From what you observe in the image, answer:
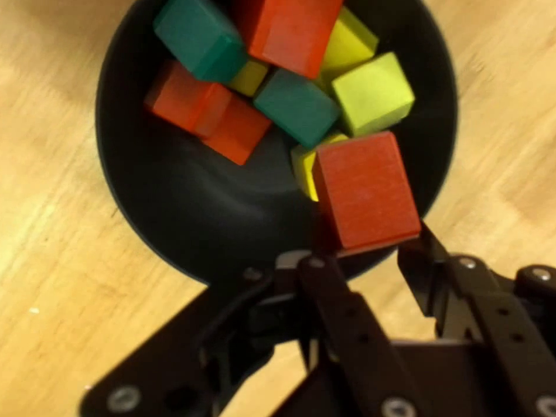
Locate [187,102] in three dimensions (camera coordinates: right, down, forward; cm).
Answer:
(-4.5, -5.2, 21.4)

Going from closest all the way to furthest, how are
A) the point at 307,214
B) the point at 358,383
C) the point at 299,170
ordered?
the point at 358,383, the point at 299,170, the point at 307,214

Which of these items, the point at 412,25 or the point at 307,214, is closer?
the point at 412,25

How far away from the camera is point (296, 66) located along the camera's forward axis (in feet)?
0.67

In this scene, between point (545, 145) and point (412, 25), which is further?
point (545, 145)

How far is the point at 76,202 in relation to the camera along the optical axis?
0.27m

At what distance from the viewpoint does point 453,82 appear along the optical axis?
7.77 inches

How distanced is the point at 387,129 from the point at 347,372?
194 mm

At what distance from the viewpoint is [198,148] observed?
0.860 feet

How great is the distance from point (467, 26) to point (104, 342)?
0.32 meters

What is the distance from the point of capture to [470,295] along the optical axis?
0.337 feet

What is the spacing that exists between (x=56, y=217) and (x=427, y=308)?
0.762ft

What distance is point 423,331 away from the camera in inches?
13.20

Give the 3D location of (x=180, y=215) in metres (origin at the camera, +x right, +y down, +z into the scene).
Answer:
(-0.055, 0.004, 0.244)

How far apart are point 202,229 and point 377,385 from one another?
0.19 meters

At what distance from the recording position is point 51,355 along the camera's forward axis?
0.31 m

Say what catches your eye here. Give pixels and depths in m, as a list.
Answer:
- dark green cube [298, 104]: 0.221 m
- light yellow cube [375, 93]: 0.217 m
- red cube [293, 31]: 0.199 m
- bowl [200, 219]: 0.255 m

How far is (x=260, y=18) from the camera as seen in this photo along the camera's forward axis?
192 mm
